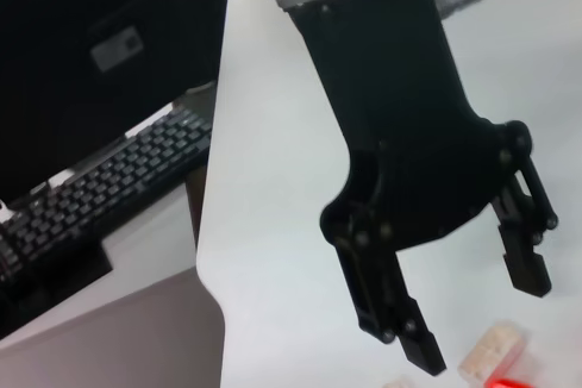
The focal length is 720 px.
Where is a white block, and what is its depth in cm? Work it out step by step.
Location: (492, 351)
Opposite edges: (471, 383), (514, 329)
Size in the image = √((514 − 471)² + (383 − 329)²) = 69 px
Physical size ≈ 3.3 cm
Depth = focal length × physical size / size in the image = 720 × 3.3 / 69 = 34.4 cm
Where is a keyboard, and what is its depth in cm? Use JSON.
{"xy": [85, 206], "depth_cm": 86.2}
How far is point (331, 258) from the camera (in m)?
0.420
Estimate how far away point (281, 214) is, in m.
0.460
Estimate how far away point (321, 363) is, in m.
0.370
